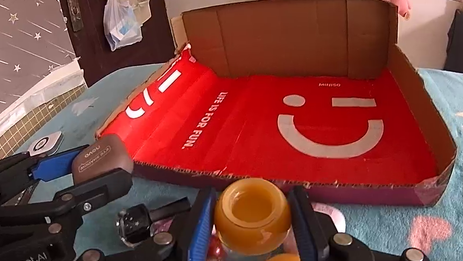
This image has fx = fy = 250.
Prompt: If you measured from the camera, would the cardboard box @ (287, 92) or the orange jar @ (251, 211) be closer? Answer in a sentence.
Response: In the depth comparison of the cardboard box @ (287, 92) and the orange jar @ (251, 211), the closer one is the orange jar.

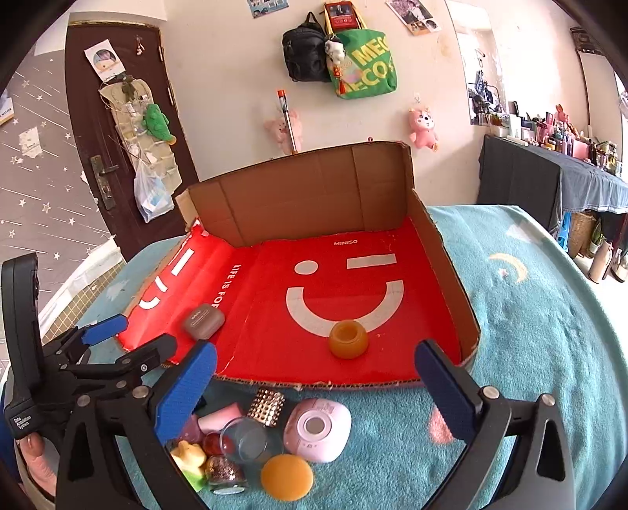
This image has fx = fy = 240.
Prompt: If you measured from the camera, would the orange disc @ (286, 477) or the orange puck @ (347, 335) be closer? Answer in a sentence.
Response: In the depth comparison of the orange disc @ (286, 477) and the orange puck @ (347, 335), the closer one is the orange disc.

